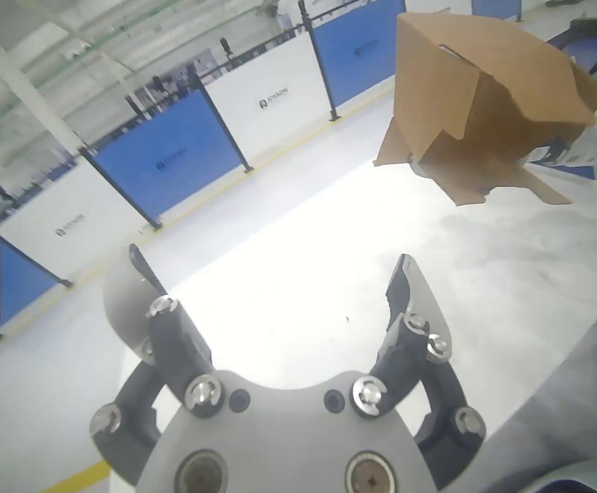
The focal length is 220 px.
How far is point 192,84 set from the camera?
246.3cm

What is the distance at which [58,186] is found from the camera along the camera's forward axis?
2.411m

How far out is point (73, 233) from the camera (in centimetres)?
275.6

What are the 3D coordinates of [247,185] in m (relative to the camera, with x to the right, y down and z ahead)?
(-0.546, -0.788, 2.882)

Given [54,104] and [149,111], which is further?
[54,104]

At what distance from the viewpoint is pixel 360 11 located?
2542 mm

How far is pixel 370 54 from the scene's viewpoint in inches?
111.99

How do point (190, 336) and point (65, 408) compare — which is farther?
point (65, 408)

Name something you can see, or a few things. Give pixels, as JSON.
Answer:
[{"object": "carton", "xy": [467, 85]}]

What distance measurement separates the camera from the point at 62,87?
3.265 m

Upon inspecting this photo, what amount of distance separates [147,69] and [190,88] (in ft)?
7.416

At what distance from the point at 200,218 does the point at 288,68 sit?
215.4 centimetres

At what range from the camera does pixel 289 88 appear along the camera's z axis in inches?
110.25

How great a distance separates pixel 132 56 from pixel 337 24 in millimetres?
3499

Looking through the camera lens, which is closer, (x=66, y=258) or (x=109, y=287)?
(x=109, y=287)

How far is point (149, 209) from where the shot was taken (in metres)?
2.989

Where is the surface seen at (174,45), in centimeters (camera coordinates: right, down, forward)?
(-206.3, -357.5, 370.6)

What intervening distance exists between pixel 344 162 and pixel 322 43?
1.673 meters
